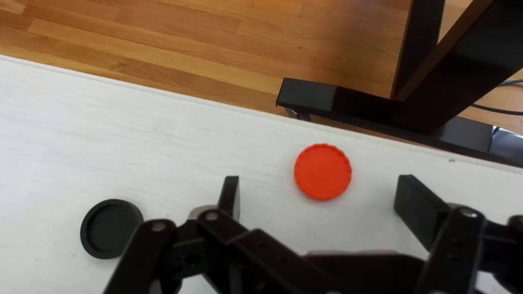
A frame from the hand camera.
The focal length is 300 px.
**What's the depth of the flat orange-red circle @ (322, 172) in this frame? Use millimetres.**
166

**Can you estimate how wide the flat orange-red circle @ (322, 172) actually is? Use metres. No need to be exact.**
0.03

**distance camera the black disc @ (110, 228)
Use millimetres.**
160

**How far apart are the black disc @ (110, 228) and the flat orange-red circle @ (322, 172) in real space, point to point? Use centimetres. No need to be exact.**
12

